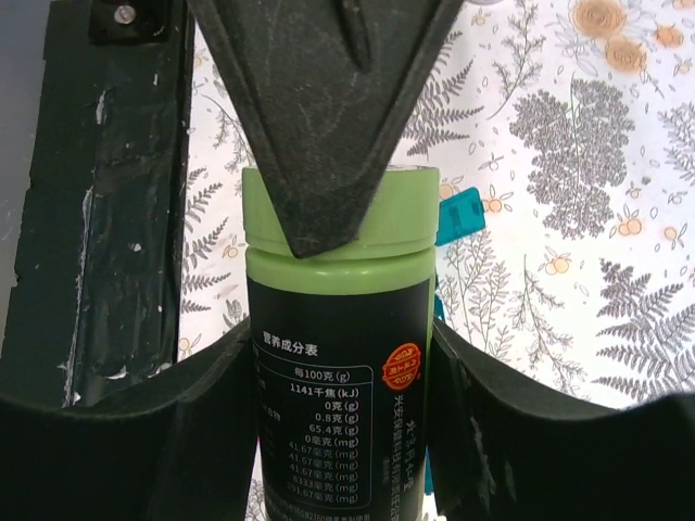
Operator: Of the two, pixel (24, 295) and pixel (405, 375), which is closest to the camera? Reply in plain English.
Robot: Pretty sure it's pixel (405, 375).
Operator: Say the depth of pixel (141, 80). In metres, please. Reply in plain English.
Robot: It's about 0.359 metres away.
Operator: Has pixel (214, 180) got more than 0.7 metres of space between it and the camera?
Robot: No
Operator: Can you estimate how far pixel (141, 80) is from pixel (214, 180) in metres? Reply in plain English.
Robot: That's roughly 0.122 metres.
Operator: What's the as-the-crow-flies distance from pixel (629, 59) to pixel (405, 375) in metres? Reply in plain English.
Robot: Just about 0.358 metres.
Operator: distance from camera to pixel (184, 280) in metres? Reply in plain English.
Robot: The camera is 0.308 metres from pixel (184, 280).
